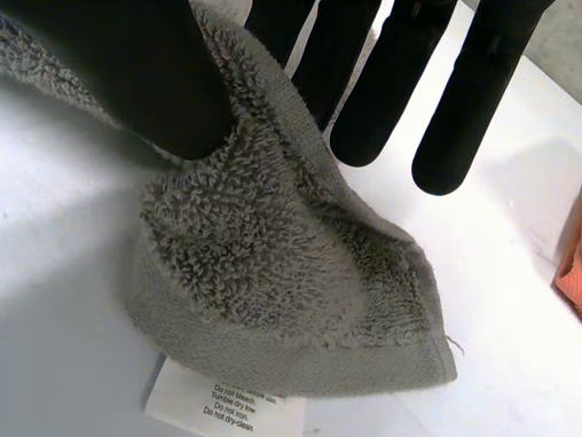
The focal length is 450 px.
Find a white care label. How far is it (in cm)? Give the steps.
Pixel: (225, 404)
Opposite edges: (150, 389), (302, 435)
Size in the image = √((302 - 150)² + (435 - 389)²) = 159 px
Actual size ≈ 4.7 cm
Depth = focal length × actual size / size in the image = 450 × 4.7 / 159 = 13.3 cm
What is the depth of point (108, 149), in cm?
16.4
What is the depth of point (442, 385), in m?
0.170
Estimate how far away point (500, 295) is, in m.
0.220
